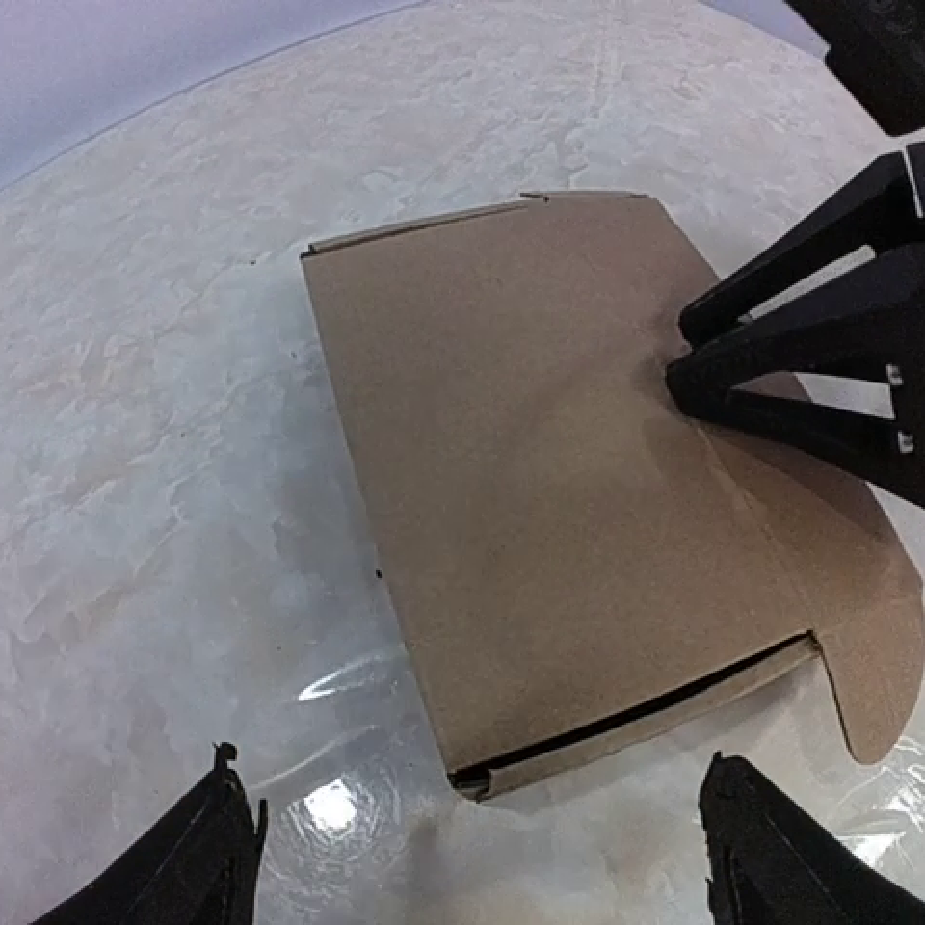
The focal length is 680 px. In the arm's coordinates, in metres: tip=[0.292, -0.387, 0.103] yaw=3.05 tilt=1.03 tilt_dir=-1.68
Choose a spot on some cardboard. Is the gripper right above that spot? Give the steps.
Cardboard: at (609, 567)
Going straight down, the gripper lands at: (468, 826)
Error right in the picture ≈ 0.033 m
Error up in the picture ≈ 0.055 m
Picture right, in the arm's axes = (cos(yaw), sin(yaw)) = (cos(3.05), sin(3.05)) = (-0.996, 0.091)
Picture up, in the arm's axes = (-sin(yaw), cos(yaw)) = (-0.091, -0.996)
Move = error right × picture right + error up × picture up = 0.033 × (-0.996, 0.091) + 0.055 × (-0.091, -0.996) = (-0.038, -0.052) m
New position = tip + move = (0.292, -0.387) + (-0.038, -0.052) = (0.254, -0.439) m
Length of the move = √((-0.038)² + (-0.052)²) = 0.064 m
Lined up (within 0.02 m)? 0.064 ≥ 0.02, so no
